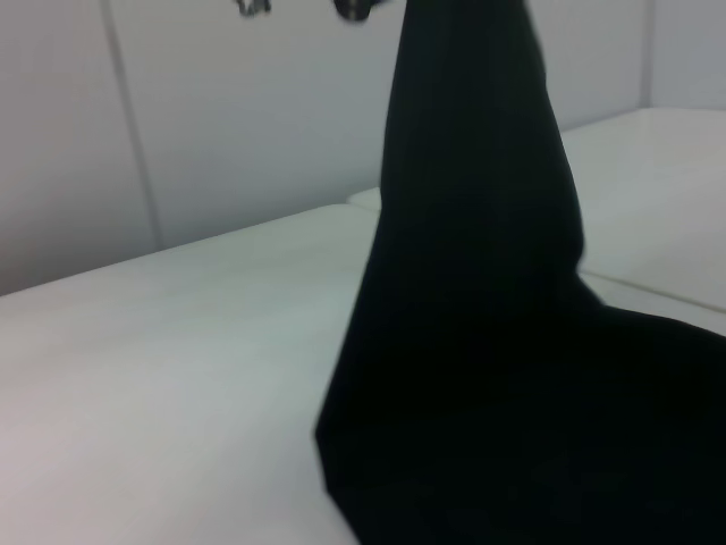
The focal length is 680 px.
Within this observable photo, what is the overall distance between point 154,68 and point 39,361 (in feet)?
1.21

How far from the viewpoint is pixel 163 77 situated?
0.76 metres

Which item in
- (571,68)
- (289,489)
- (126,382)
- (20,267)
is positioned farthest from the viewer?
(571,68)

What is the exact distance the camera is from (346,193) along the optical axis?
2.980 feet

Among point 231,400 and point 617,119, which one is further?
point 617,119

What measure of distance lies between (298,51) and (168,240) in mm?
272

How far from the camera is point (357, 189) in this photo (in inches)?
35.96

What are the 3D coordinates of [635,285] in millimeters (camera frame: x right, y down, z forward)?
(194, 8, 504)

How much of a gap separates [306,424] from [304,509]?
2.87 inches

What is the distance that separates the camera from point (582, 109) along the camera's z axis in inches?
41.45

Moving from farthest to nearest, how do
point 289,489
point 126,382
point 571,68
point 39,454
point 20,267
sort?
point 571,68 > point 20,267 > point 126,382 > point 39,454 > point 289,489

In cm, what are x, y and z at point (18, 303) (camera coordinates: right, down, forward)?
(-33.0, 2.8, 65.2)

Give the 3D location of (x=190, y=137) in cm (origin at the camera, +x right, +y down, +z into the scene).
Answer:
(-20.7, -15.7, 79.5)

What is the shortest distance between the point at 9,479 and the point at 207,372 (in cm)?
13.2

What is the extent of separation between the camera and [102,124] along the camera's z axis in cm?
74.8

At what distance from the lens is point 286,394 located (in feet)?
1.41

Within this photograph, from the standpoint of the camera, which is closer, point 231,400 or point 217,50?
point 231,400

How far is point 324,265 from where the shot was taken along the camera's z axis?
25.25 inches

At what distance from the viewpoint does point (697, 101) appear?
3.413 ft

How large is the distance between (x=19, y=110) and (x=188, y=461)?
1.635ft

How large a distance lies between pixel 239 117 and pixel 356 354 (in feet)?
1.49

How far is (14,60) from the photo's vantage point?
2.269ft
